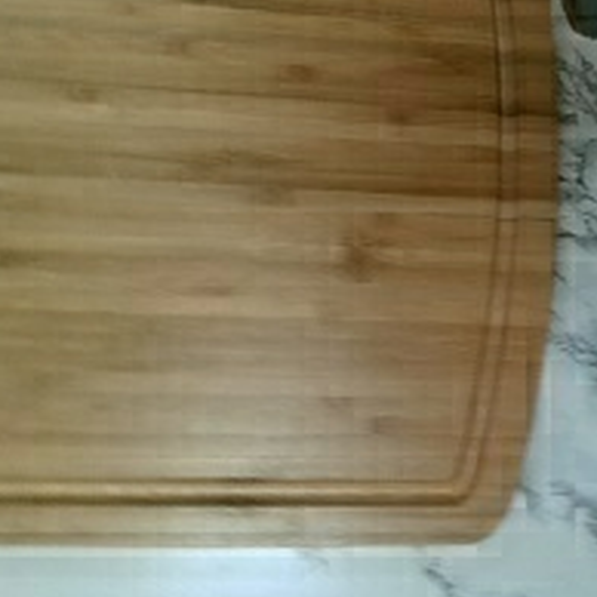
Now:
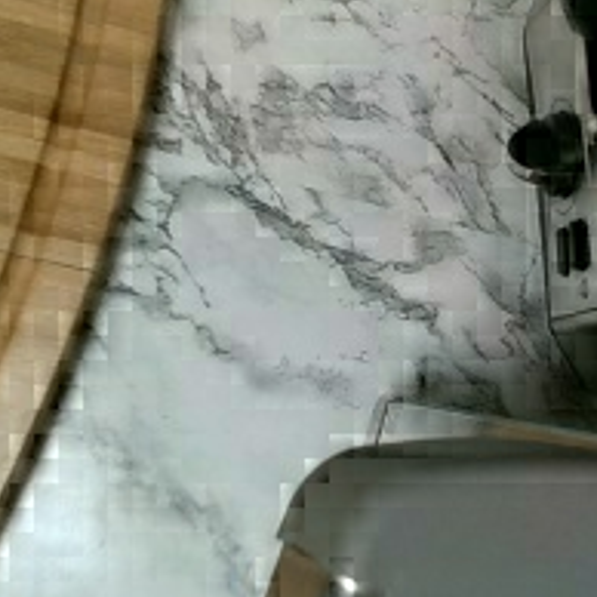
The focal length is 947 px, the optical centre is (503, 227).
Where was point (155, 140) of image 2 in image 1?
[560, 116]
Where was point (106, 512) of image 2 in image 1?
[596, 401]
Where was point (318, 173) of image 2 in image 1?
out of view
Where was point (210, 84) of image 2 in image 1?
[585, 65]
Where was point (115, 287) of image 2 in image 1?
[559, 233]
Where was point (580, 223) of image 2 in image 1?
out of view
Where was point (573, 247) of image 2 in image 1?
out of view
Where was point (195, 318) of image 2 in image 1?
out of view
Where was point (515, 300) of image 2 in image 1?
out of view
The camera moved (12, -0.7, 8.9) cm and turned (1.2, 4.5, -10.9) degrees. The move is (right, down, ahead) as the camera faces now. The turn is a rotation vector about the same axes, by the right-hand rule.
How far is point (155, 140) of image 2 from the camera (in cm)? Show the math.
Same point in image 1: (560, 116)
Lens distortion: small
Without the rotation = (560, 116) rotated by (-1.2, -4.5, 10.9) degrees = (504, 142)
Disparity in x = 504 - 155 = 349 px
Pixels from centre = 504 - 503 = 1 px
Depth = (focal length * move right - pixels from centre * move ahead) / disparity = (947 * 12 - 1 * 8.9) / 349 = (11364 - 8.9) / 349 = 11355.1 / 349 = 32.5 cm
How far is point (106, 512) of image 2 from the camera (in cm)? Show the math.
Same point in image 1: (596, 401)
Lens distortion: small
Without the rotation = (596, 401) rotated by (-1.2, -4.5, 10.9) degrees = (486, 428)
Disparity in x = 486 - 106 = 380 px
Pixels from centre = 486 - 503 = -17 px
Depth = (focal length * move right - pixels from centre * move ahead) / disparity = (947 * 12 - (-17) * 8.9) / 380 = (11364 - (-151.3)) / 380 = 11515.3 / 380 = 30.3 cm
